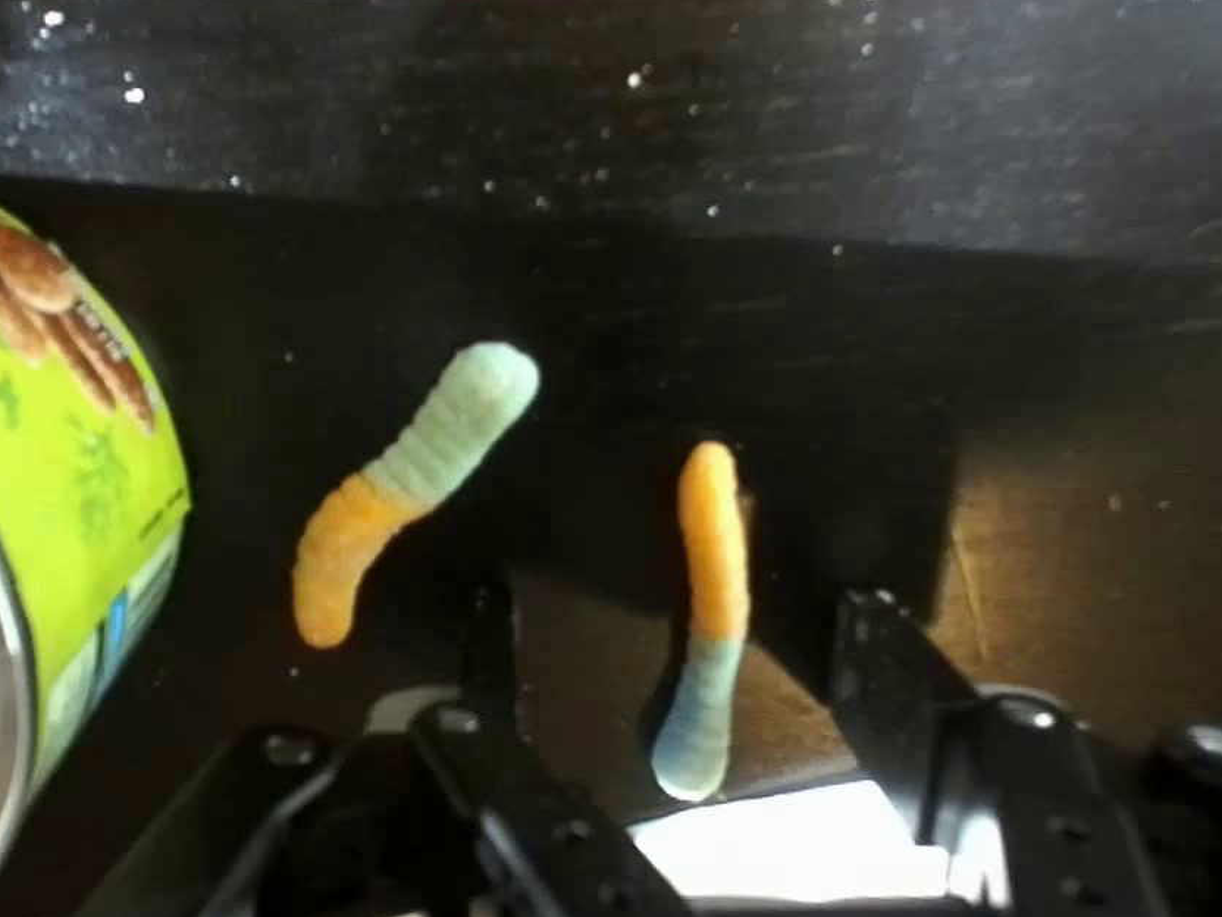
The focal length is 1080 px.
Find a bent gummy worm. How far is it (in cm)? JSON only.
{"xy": [483, 393], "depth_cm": 14.6}
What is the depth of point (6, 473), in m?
0.102
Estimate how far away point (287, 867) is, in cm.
10.4
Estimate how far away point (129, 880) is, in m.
0.097
